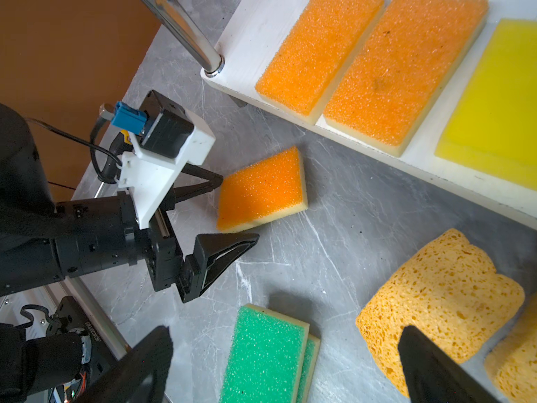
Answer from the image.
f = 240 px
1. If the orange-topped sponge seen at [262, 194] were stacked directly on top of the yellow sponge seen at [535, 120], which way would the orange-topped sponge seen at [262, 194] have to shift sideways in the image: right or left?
right
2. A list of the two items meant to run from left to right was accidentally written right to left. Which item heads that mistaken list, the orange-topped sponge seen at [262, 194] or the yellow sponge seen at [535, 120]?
the yellow sponge
